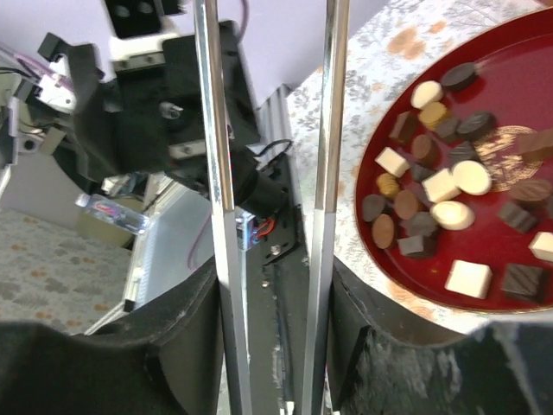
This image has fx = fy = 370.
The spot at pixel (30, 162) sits 229 centimetres from the camera.
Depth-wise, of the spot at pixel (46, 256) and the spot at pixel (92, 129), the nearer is the spot at pixel (92, 129).
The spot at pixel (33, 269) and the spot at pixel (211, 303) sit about 233 centimetres from each other.
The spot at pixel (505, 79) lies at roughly 38 centimetres from the camera.
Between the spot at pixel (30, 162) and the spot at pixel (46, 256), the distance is 63 centimetres.
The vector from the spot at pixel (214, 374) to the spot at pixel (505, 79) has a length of 41 centimetres.
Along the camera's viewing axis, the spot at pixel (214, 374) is 11 centimetres out.
